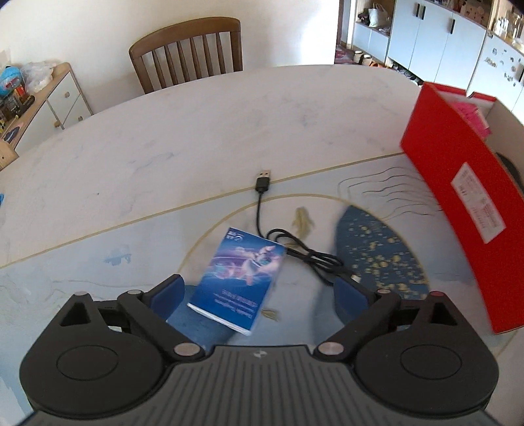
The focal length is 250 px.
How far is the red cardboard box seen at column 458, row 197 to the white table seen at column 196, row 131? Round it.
34 centimeters

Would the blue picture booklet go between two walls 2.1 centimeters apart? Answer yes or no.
No

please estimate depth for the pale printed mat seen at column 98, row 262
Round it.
22 centimeters

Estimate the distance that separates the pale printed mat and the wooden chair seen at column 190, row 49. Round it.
96 centimeters

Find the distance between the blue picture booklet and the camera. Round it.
18 centimeters

